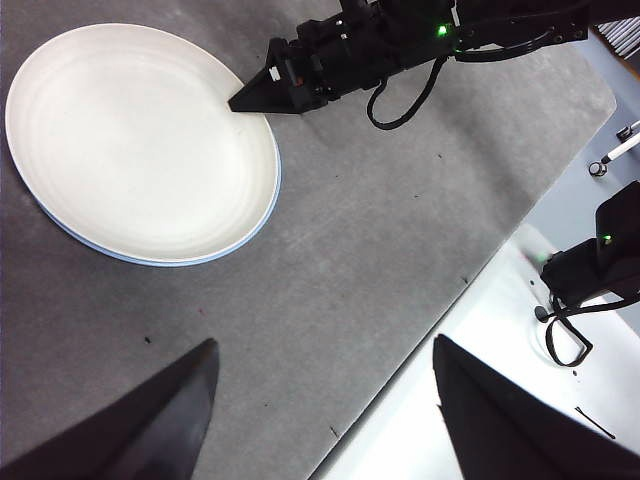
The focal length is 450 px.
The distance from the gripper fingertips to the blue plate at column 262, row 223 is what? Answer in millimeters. Approx. 274 mm
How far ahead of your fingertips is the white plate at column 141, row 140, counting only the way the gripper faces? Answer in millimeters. Approx. 289 mm
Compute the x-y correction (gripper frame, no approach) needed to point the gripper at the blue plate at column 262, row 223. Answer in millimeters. 57 mm left, then 51 mm down
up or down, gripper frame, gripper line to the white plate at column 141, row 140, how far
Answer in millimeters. 15 mm up
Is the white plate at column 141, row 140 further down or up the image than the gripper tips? Up
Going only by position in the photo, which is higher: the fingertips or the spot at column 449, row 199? The spot at column 449, row 199
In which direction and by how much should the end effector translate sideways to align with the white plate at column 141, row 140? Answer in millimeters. 160 mm left
